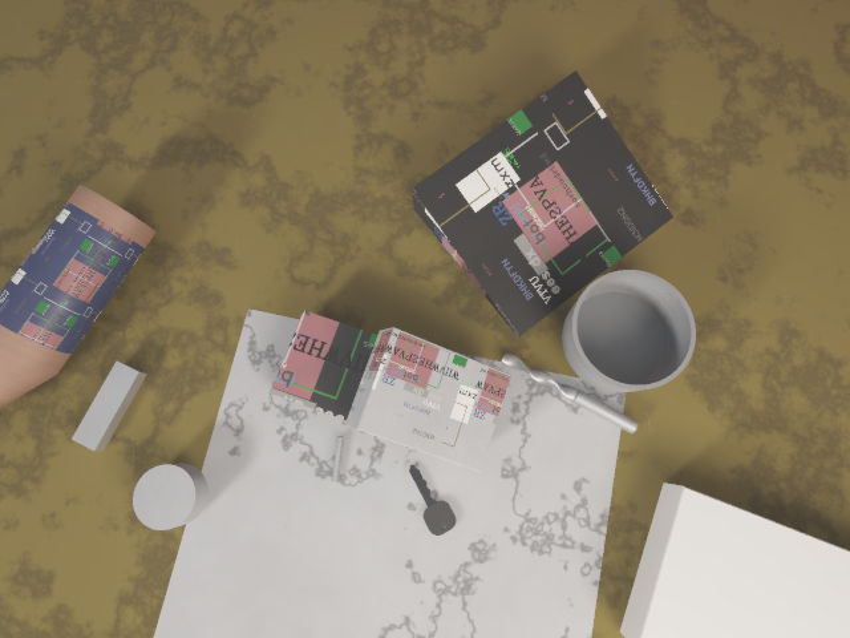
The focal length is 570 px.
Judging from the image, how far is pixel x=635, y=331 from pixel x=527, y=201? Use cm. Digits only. 12.6
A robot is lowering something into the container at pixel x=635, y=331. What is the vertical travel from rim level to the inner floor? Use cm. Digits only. 4.0
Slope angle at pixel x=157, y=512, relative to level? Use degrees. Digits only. 0
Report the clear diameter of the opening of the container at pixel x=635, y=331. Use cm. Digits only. 7.7
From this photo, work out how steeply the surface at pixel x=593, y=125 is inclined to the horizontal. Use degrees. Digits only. 17
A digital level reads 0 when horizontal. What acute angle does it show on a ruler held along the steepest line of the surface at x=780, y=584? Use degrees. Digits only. 0
